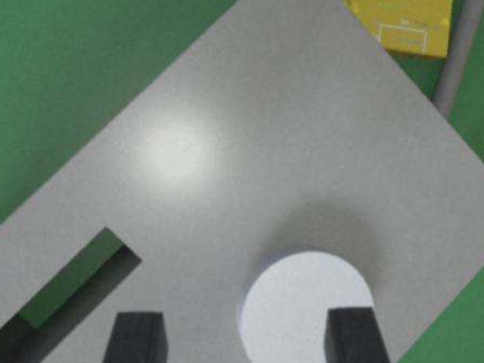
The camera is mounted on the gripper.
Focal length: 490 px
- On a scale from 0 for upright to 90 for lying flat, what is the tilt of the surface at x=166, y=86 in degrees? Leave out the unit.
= 90
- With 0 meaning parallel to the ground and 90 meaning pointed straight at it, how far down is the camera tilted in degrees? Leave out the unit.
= 80
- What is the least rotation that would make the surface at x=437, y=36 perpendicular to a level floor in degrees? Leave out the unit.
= 90
